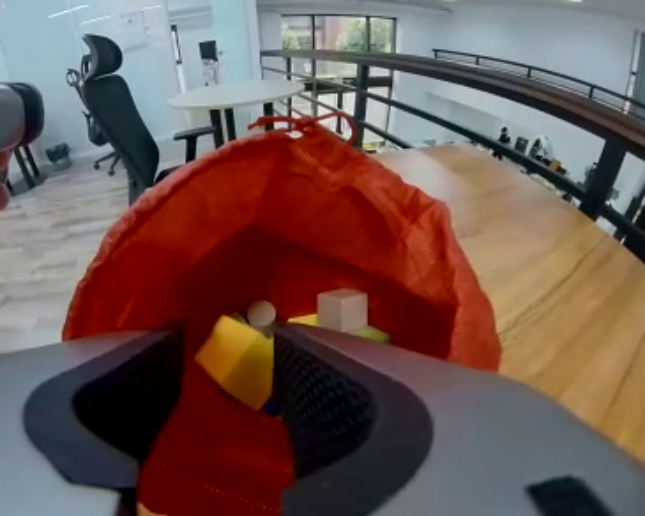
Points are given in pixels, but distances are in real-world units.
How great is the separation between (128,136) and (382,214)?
1106 millimetres

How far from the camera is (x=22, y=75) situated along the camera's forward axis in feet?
4.361

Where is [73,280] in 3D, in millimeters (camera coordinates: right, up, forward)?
(-1403, -214, 1131)

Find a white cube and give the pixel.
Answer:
[341,310]

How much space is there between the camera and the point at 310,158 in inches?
5.95

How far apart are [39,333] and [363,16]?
836.6 centimetres

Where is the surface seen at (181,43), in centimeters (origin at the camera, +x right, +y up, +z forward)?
(-252.1, 421.5, 362.5)

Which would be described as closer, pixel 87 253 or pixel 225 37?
pixel 87 253

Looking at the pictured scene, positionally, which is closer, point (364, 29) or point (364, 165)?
point (364, 165)

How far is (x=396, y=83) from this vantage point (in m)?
6.660

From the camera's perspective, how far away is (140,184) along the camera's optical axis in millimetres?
895

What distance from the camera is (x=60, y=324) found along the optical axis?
0.937 m

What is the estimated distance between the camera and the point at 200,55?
392.5cm

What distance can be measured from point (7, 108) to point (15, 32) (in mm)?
4206

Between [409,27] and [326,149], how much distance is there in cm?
856.9

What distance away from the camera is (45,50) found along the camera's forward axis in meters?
1.331

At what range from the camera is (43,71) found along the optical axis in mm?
1472

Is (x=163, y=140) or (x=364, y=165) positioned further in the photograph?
(x=163, y=140)
